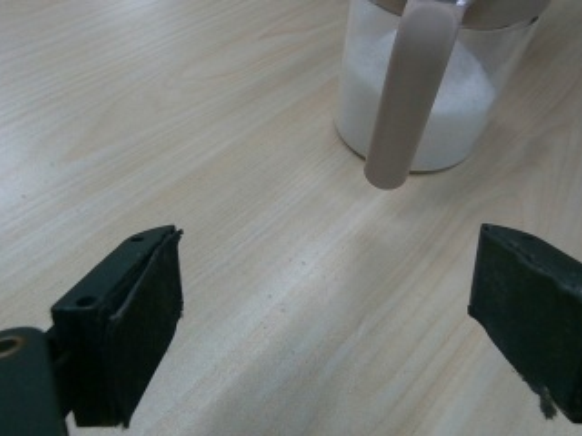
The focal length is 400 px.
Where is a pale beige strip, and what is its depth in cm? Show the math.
Pixel: (410, 100)
Edge pixels: (384, 86), (434, 101)
Size in pixels = √((434 - 384)² + (101 - 86)²) = 52 px
True size ≈ 1.8 cm
Depth = focal length · true size / size in pixels = 400 · 1.8 / 52 = 13.8 cm
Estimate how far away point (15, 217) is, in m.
0.174
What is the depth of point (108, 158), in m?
0.200
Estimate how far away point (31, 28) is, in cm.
27.8
